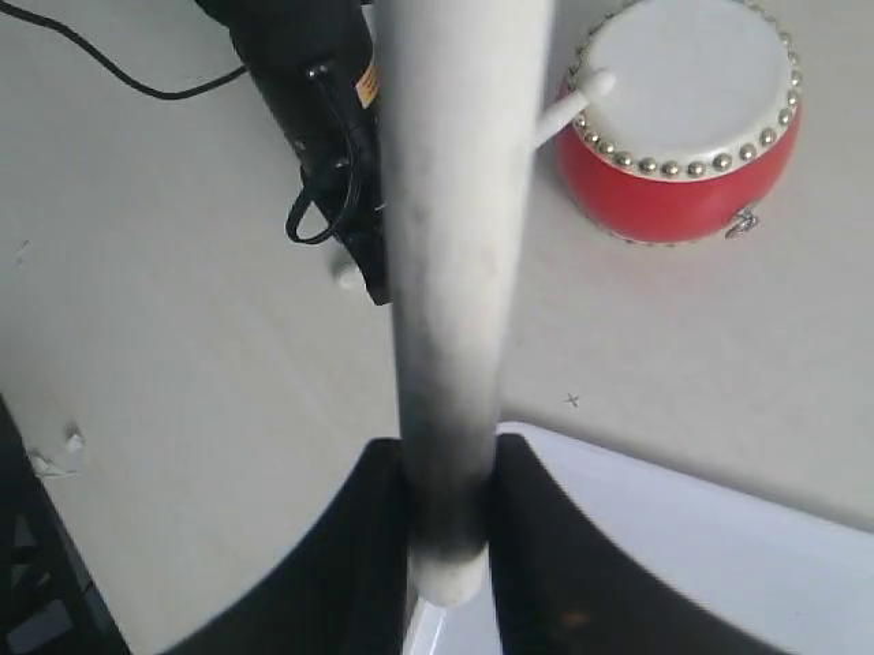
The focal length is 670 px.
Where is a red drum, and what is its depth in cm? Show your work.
Position in the image: (669, 160)
Edge pixels: (574, 121), (799, 121)
Apparent size = 799 - 574 = 225 px
True size ≈ 11.8 cm
Distance from the camera = focal length · true size / apparent size = 670 · 11.8 / 225 = 35.1 cm
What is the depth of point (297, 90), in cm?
32.2
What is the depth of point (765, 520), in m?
0.381
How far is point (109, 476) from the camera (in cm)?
47.3
